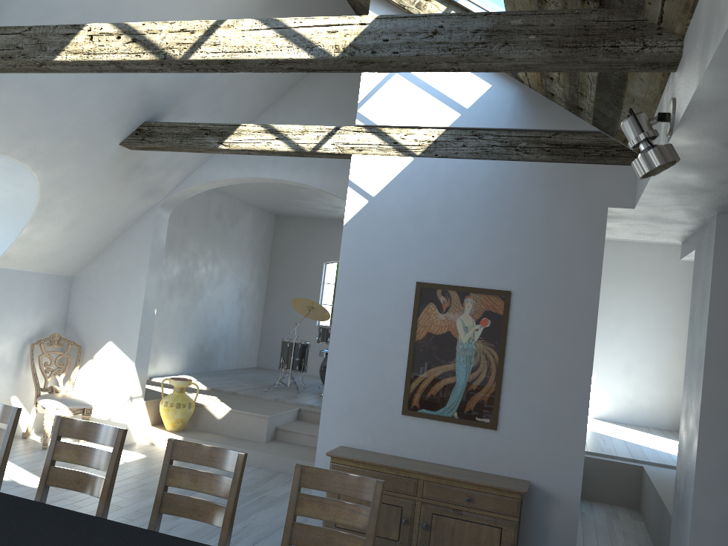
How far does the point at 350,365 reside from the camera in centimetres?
532

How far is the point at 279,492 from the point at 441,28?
15.1 ft

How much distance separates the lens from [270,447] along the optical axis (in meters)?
7.41

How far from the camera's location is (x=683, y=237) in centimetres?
578

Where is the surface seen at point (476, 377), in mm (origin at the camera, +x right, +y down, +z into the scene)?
(852, 792, 5012)

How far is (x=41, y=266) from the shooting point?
23.6 feet

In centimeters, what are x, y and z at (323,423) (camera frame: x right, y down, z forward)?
(-32, 122, 534)

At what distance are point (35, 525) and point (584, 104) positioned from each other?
162 inches

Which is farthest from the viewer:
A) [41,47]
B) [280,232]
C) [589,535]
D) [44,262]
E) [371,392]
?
[280,232]

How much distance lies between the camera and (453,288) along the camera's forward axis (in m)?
5.12

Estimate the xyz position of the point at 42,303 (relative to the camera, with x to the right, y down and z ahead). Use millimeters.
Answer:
(-3599, 337, 7347)

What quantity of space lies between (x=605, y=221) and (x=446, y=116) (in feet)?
4.84

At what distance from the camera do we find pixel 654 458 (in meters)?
7.61

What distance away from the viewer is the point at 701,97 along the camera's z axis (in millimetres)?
2535

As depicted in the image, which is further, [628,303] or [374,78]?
[628,303]

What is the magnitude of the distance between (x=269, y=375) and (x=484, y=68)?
8.90 m

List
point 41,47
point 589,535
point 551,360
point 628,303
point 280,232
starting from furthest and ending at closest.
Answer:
point 280,232
point 628,303
point 589,535
point 551,360
point 41,47

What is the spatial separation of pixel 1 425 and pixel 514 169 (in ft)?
19.3

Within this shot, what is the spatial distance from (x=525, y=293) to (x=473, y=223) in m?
0.67

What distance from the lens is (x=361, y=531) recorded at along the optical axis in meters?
4.82

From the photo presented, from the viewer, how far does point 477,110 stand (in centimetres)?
520

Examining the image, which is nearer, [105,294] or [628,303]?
[105,294]

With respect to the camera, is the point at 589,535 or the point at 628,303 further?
the point at 628,303
